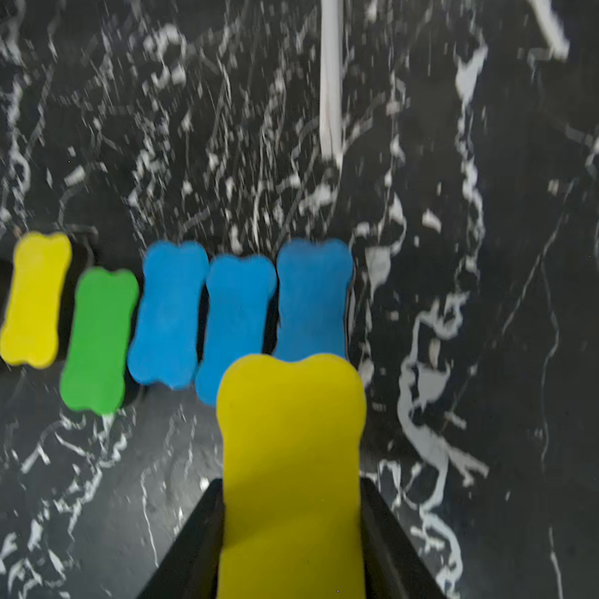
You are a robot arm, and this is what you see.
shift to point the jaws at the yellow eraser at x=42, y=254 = Left by 15.0cm; up by 2.3cm.
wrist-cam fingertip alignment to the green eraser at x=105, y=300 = Left by 10.5cm; up by 0.6cm.
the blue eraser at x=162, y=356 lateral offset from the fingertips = Left by 7.0cm.
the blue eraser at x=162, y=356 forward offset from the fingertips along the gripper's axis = 8.3cm.
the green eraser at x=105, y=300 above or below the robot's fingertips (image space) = Above.
